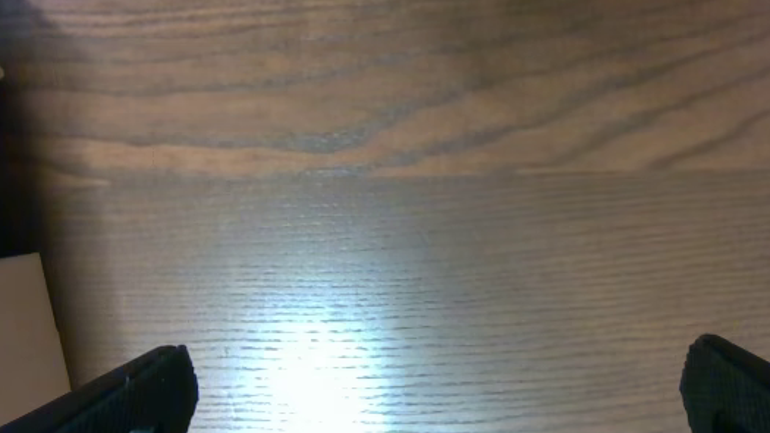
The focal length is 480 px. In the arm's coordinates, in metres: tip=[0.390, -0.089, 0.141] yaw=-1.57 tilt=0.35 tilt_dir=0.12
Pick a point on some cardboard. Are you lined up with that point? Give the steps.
Cardboard: pixel (12, 369)
Where the gripper would land: (439, 250)
Offset right in the picture ≈ -0.208 m
Offset up in the picture ≈ -0.057 m
Picture right, in the arm's axes = (cos(yaw), sin(yaw)) = (cos(-1.57), sin(-1.57)) = (0.001, -1.000)
Picture up, in the arm's axes = (-sin(yaw), cos(yaw)) = (1.000, 0.001)
Move = offset right × picture right + offset up × picture up = -0.208 × (0.001, -1.000) + (-0.057) × (1.000, 0.001) = (-0.057, 0.208) m
Goal = tip + move = (0.390, -0.089) + (-0.057, 0.208) = (0.333, 0.119) m
Distance to move = √((-0.057)² + 0.208²) = 0.216 m
Lined up (within 0.02 m)? 0.216 ≥ 0.02, so no
